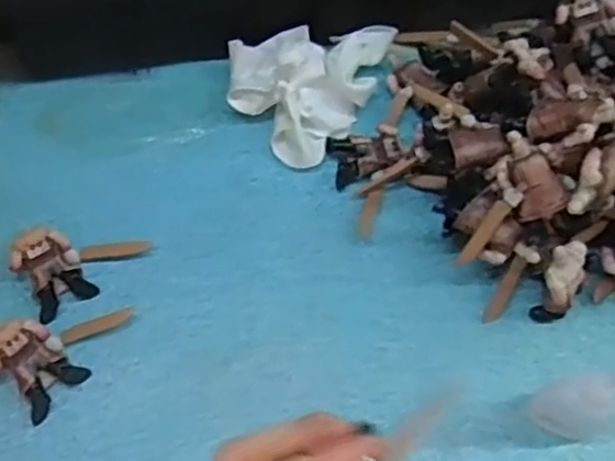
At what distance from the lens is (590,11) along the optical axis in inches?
17.55

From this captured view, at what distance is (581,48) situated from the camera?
1.461ft

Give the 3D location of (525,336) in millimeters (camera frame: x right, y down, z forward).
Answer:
(127, 62, 432)

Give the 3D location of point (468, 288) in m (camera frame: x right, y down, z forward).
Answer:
(0.097, 0.035, 0.444)

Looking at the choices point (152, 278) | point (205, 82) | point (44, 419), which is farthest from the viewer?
point (205, 82)

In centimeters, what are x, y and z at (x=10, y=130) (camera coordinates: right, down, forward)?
(-20.1, -6.8, 46.5)

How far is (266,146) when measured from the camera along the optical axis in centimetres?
47.5

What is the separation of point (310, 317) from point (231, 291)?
5.0cm

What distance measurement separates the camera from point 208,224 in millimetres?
449

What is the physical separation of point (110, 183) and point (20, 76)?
11.3 cm

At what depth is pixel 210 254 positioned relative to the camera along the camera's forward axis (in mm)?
440

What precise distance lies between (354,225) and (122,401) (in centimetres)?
17.6

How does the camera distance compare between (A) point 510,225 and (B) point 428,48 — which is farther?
(B) point 428,48

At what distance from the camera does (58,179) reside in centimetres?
45.3

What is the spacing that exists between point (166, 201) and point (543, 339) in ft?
0.803

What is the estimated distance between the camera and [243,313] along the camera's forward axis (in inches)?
16.67

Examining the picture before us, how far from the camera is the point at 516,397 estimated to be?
41.5 centimetres

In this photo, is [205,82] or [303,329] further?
[205,82]

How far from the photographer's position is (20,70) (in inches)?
19.20

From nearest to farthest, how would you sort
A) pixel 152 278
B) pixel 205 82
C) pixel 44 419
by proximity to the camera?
pixel 44 419 < pixel 152 278 < pixel 205 82

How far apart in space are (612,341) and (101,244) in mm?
311

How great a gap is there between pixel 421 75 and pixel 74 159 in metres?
0.243

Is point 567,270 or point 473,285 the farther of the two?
point 473,285
